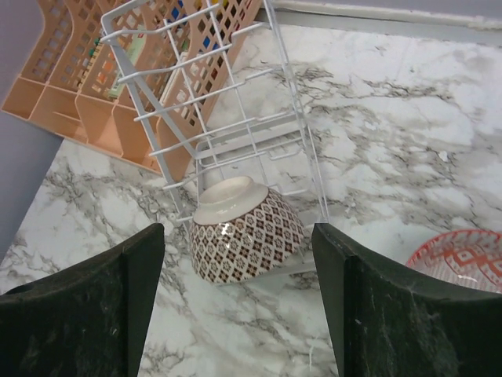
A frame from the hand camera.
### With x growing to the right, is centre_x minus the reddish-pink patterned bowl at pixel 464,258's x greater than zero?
no

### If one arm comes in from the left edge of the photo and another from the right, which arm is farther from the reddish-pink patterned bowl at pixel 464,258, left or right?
left

